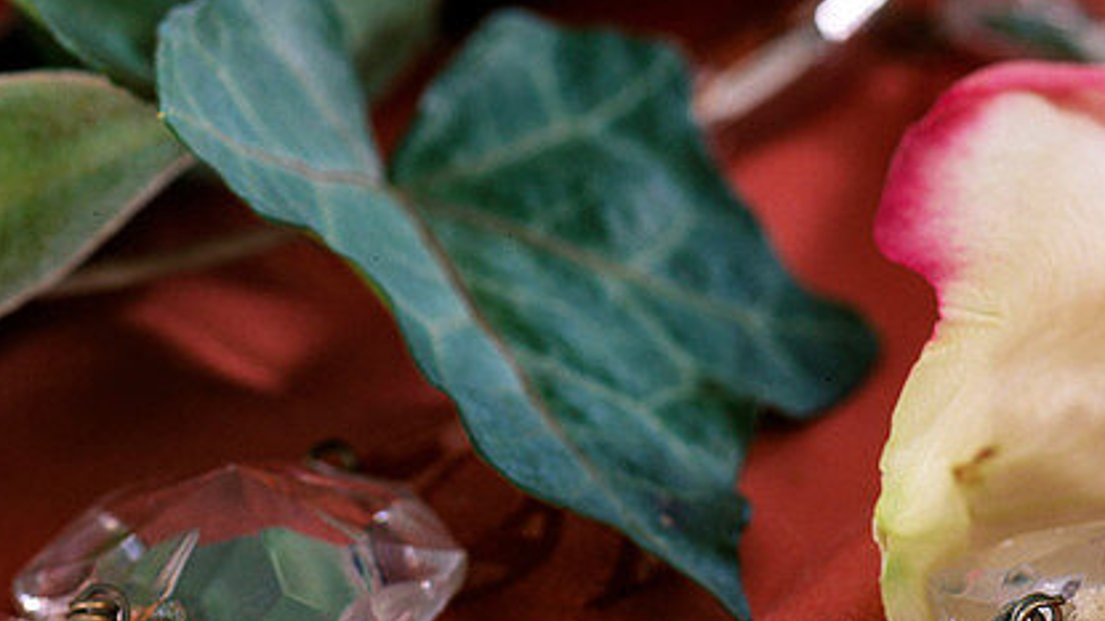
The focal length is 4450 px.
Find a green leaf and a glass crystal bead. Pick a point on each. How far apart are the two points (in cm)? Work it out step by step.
Green leaf: at (523, 246), depth ≈ 21.6 cm
Glass crystal bead: at (251, 582), depth ≈ 20.5 cm
Offset in the image plane ≈ 2.0 cm
Depth offset = 21.6 - 20.5 = 1.1 cm
Straight-line distance = sqrt(offset in the image plane^2 + depth offset^2) = sqrt(2.0^2 + 1.1^2) = 2.3 cm
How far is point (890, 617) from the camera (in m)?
0.204
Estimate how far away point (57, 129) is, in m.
0.209
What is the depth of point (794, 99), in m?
0.256
